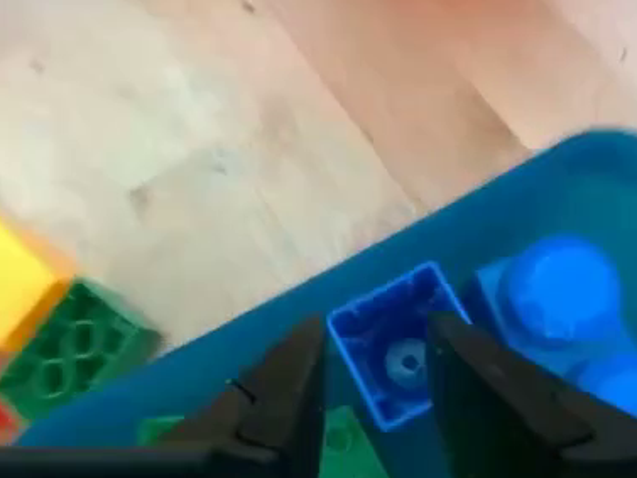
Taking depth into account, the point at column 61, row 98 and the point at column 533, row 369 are 23.3 centimetres apart.
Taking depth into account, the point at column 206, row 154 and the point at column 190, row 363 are 10.8 centimetres apart.
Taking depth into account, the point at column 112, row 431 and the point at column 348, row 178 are 12.0 centimetres apart.
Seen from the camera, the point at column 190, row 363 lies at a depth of 13.8 centimetres.
